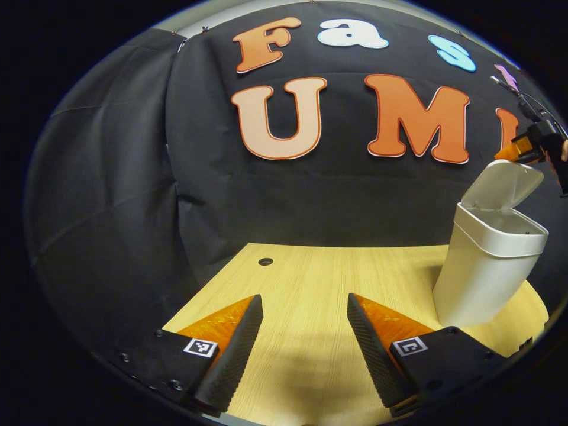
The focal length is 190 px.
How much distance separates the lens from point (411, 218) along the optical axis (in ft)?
1.778

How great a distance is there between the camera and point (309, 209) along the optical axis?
0.625 meters

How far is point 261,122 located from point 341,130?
24.3 centimetres

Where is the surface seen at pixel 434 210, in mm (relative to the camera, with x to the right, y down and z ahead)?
(508, -13, 495)

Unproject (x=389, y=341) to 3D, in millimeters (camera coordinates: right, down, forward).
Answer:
(53, 77, 65)

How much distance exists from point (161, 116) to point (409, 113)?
0.764m

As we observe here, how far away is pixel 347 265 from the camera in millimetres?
590

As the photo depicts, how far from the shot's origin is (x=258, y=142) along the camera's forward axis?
1.816 feet

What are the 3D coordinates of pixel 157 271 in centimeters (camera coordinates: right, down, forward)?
(-40.0, 20.2, 46.9)

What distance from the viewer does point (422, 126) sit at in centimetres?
38.8

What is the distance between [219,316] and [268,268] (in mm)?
529

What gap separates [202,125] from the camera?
1.743 ft

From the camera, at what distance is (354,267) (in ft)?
1.902

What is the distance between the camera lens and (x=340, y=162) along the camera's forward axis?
520 mm

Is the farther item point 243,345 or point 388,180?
point 388,180

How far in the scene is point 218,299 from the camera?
0.470 metres

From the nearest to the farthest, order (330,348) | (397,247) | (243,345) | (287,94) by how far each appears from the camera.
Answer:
1. (243,345)
2. (330,348)
3. (287,94)
4. (397,247)

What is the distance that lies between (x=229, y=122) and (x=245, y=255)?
21.70 inches

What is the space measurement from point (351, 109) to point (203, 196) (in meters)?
0.565

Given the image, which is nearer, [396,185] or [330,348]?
[330,348]

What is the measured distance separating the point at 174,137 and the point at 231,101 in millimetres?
227

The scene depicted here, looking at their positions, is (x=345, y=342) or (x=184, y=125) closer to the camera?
(x=345, y=342)

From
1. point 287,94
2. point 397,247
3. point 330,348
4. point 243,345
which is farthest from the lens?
point 397,247
